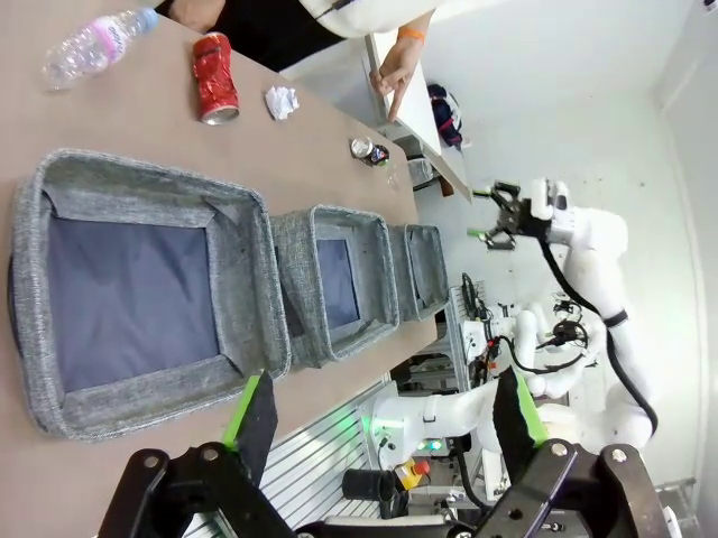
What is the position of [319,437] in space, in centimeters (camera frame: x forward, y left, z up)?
(84.4, 10.1, -35.7)

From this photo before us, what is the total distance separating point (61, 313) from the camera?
289 millimetres

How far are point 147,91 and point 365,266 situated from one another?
516 millimetres

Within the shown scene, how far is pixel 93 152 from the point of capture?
26.0 centimetres

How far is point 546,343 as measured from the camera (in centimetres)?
198.7

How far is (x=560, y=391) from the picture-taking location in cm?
180.7

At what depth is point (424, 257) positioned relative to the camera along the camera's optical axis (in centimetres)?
112.7

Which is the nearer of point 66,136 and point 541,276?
point 66,136

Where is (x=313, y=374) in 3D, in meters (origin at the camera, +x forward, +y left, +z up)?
(0.630, 0.081, -0.158)

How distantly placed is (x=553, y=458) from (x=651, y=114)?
3929 millimetres

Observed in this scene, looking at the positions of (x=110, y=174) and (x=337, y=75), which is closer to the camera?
(x=110, y=174)

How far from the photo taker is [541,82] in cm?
271.7

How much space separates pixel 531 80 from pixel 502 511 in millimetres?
3301

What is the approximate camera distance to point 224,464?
90mm

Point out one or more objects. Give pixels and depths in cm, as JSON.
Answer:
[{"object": "paper wad", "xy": [281, 102], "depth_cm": 62.5}, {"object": "red can", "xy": [213, 77], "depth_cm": 46.7}, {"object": "bottle", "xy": [95, 43], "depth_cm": 29.7}]

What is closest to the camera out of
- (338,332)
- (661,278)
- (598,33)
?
(338,332)

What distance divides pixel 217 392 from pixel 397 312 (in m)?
0.454

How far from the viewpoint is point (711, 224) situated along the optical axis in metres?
2.361
